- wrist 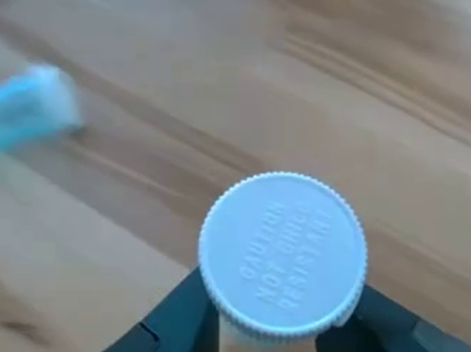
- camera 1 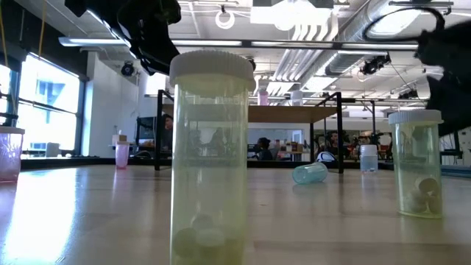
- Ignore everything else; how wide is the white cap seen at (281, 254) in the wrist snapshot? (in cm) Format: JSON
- {"answer_cm": 2.6}
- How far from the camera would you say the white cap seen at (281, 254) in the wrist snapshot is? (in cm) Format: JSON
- {"answer_cm": 7.1}
